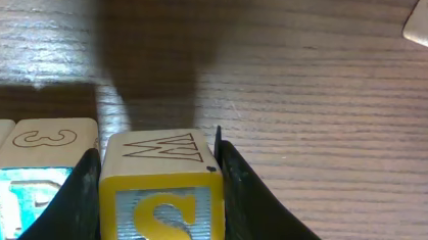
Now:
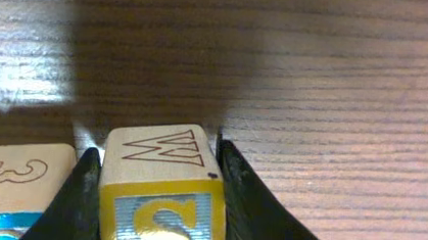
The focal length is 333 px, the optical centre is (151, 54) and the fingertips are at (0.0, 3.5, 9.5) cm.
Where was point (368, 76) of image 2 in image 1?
[334, 65]
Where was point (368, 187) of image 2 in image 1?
[334, 162]
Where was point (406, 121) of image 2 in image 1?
[366, 105]
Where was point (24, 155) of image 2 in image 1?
[55, 126]
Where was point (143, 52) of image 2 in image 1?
[146, 42]
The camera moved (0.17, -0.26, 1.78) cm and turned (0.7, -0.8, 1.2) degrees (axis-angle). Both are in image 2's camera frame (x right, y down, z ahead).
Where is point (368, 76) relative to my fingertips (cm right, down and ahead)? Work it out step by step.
In image 1: (334, 65)
Lens distortion: small
With the camera's turn undone = (334, 65) rotated by (-0.7, 0.8, -1.2) degrees = (340, 65)
Shift in x = 340 - 368 = -28 px
Pixels from centre = 340 - 151 = 189 px
Depth = (focal length * move right - pixels from centre * move ahead) / shift = (333 * 0.17 - 189 * 1.78) / (-28) = (56.61 - 336.42) / (-28) = -279.81 / (-28) = 10.0 cm
Right of the camera = (x - centre x) * depth / focal length = (368 - 151) * 10.0 / 333 = 6.5 cm
Down from the camera = (y - centre y) * depth / focal length = (76 - 54) * 10.0 / 333 = 0.7 cm
Offset = (right, down, depth) - fingertips = (6.5, 0.7, 10.0) - (0.0, 3.5, 9.5) = (6.5, -2.8, 0.5) cm
Would the fingertips close on that exact spot? no
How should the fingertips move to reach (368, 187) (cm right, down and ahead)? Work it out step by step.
In image 1: (334, 162)
Lens distortion: small
With the camera's turn undone = (334, 162) rotated by (-0.7, 0.8, -1.2) degrees = (343, 163)
Shift in x = 343 - 368 = -25 px
Pixels from centre = 343 - 151 = 192 px
Depth = (focal length * move right - pixels from centre * move ahead) / shift = (333 * 0.17 - 192 * 1.78) / (-25) = (56.61 - 341.76) / (-25) = -285.15 / (-25) = 11.4 cm
Right of the camera = (x - centre x) * depth / focal length = (368 - 151) * 11.4 / 333 = 7.4 cm
Down from the camera = (y - centre y) * depth / focal length = (187 - 54) * 11.4 / 333 = 4.6 cm
Offset = (right, down, depth) - fingertips = (7.4, 4.6, 11.4) - (0.0, 3.5, 9.5) = (7.4, 1.1, 1.9) cm
Would the fingertips close on that exact spot? no
